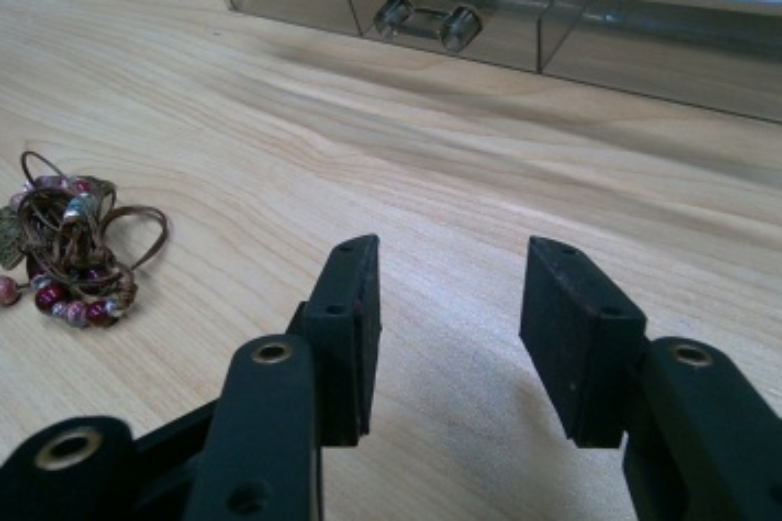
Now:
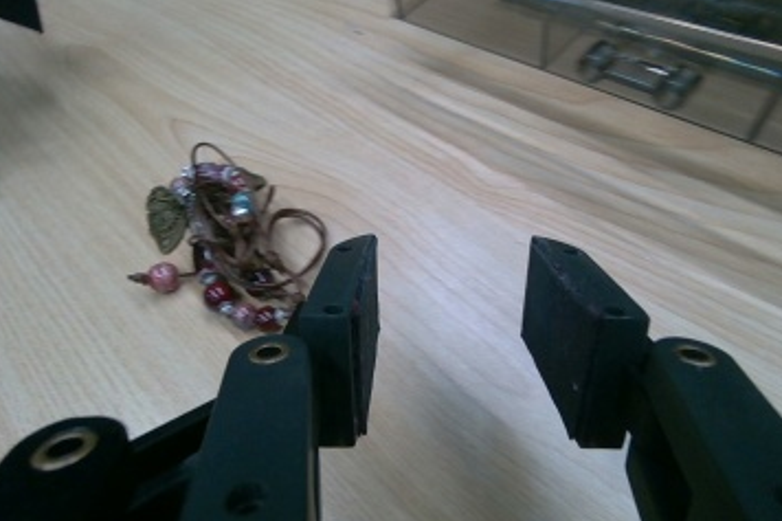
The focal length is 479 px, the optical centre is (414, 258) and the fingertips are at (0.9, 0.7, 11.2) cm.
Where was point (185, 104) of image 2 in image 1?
[41, 124]
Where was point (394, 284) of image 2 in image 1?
[234, 261]
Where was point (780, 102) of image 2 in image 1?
[569, 34]
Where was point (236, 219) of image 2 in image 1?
[64, 221]
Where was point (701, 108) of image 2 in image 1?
[491, 48]
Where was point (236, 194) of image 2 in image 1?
[71, 200]
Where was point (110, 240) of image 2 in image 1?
out of view
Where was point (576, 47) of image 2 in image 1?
[377, 8]
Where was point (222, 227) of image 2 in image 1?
[56, 232]
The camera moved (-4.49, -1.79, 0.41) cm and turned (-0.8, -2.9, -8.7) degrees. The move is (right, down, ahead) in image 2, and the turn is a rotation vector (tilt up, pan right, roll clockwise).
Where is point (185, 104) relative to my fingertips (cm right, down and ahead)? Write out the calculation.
Same point in image 1: (41, 124)
Lens distortion: small
Corrected for the turn = (41, 124) rotated by (0.8, 2.9, 8.7) degrees = (101, 70)
Parallax in x = 101 - 185 = -84 px
Pixels from centre = 101 - 414 = -313 px
Depth = (focal length * move right - pixels from centre * move ahead) / parallax = (479 * (-4.49) - (-313) * 0.41) / (-84) = (-2150.71 - (-128.33)) / (-84) = -2022.38 / (-84) = 24.1 cm
Right of the camera = (x - centre x) * depth / focal length = (185 - 414) * 24.1 / 479 = -11.5 cm
Down from the camera = (y - centre y) * depth / focal length = (104 - 258) * 24.1 / 479 = -7.7 cm
From the fingertips = (right, down, depth) - fingertips = (-11.5, -7.7, 24.1) - (0.9, 0.7, 11.2) = (-12.4, -8.4, 12.9) cm
If I closed now, would that point be between the fingertips? no
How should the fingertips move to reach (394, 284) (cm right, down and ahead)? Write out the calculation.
Same point in image 1: (234, 261)
Lens distortion: small
Corrected for the turn = (234, 261) rotated by (0.8, 2.9, 8.7) degrees = (263, 229)
Parallax in x = 263 - 394 = -131 px
Pixels from centre = 263 - 414 = -151 px
Depth = (focal length * move right - pixels from centre * move ahead) / parallax = (479 * (-4.49) - (-151) * 0.41) / (-131) = (-2150.71 - (-61.91)) / (-131) = -2088.8 / (-131) = 15.9 cm
Right of the camera = (x - centre x) * depth / focal length = (394 - 414) * 15.9 / 479 = -0.7 cm
Down from the camera = (y - centre y) * depth / focal length = (284 - 258) * 15.9 / 479 = 0.9 cm
From the fingertips = (right, down, depth) - fingertips = (-0.7, 0.9, 15.9) - (0.9, 0.7, 11.2) = (-1.6, 0.2, 4.7) cm
If I closed now, would that point be between the fingertips? no
